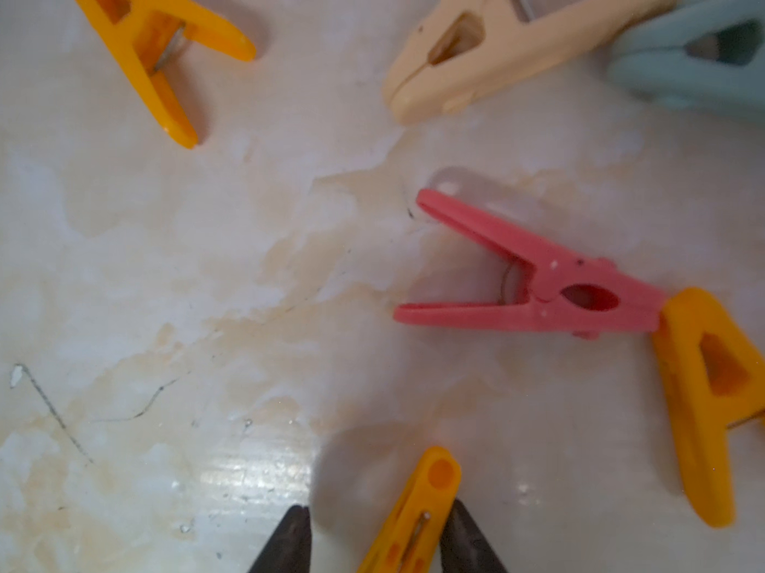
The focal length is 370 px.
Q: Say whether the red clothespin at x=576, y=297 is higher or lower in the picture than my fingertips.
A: higher
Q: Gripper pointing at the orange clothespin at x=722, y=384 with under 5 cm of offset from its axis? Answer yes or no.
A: no
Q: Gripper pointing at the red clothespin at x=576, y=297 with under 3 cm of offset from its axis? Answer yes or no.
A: no
